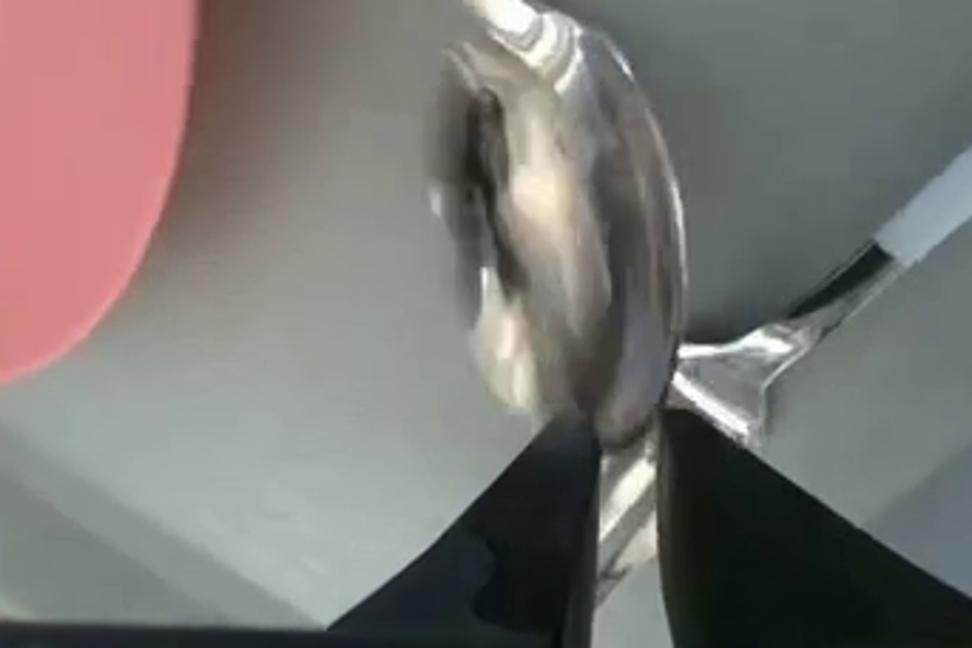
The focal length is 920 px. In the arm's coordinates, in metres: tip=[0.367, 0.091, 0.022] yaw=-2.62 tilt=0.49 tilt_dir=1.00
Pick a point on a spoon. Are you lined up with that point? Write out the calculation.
Spoon: pixel (558, 223)
Going straight down, the gripper lands at: (672, 368)
Error right in the picture: about -0.015 m
Error up in the picture: about 0.020 m
Picture right, in the arm's axes = (cos(yaw), sin(yaw)) = (cos(-2.62), sin(-2.62)) = (-0.867, -0.498)
Picture up, in the arm's axes = (-sin(yaw), cos(yaw)) = (0.498, -0.867)
Move = error right * picture right + error up * picture up = -0.015 * (-0.867, -0.498) + 0.020 * (0.498, -0.867) = (0.023, -0.010) m
Target = tip + move = (0.367, 0.091) + (0.023, -0.010) = (0.390, 0.081) m
Distance to move = sqrt(0.023^2 + (-0.010)^2) = 0.025 m
Lined up (within 0.02 m)? 0.025 >= 0.02, so no
